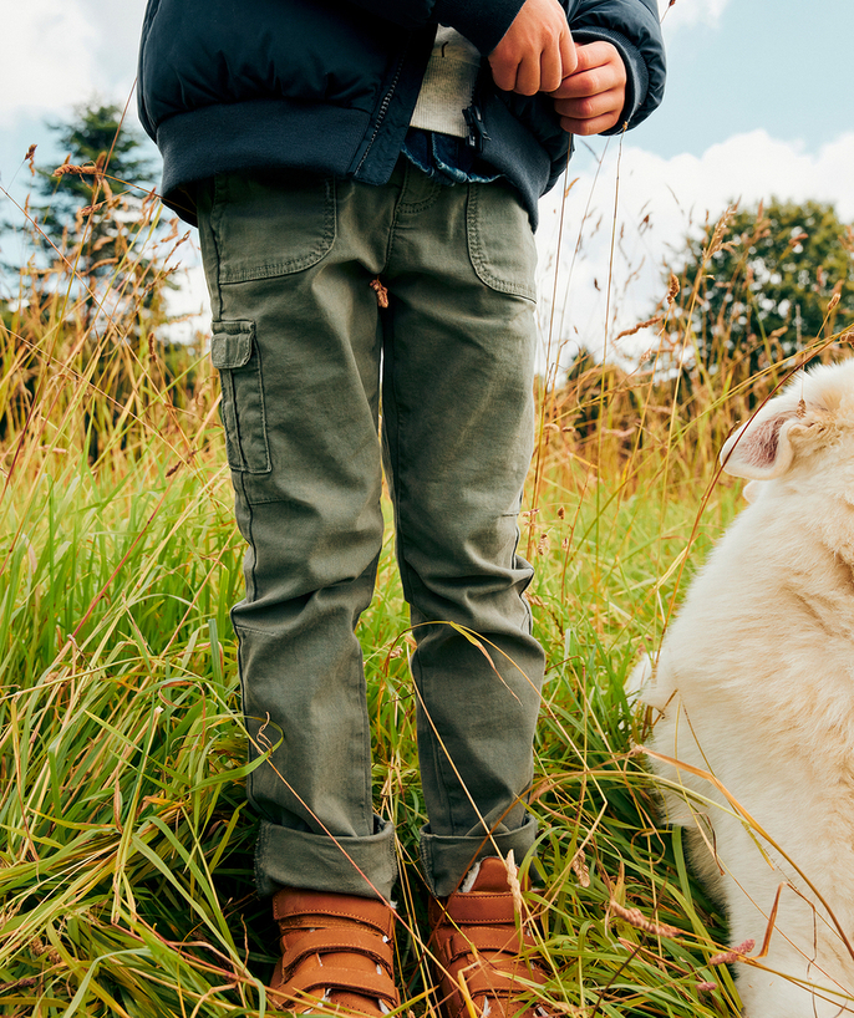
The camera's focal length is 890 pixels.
Question: How far away from the viewer does the rolled pant cuff at column 326, row 861 sit (millimetres)?
Answer: about 810 millimetres

Question: the depth at the spot at pixel column 821, row 493 (millimetres)?
Answer: about 830 millimetres

Question: Guess how far the cargo pocket at column 242, row 396 is from the lens. [millimetres]
Answer: about 786 millimetres

Question: distance from camera to the spot at pixel column 769, row 661 (millimetres)?
Answer: about 827 millimetres

Question: How much distance separates the camera from the khaki cargo pants at column 334, row 509 (millimetres)?
Answer: about 797 millimetres

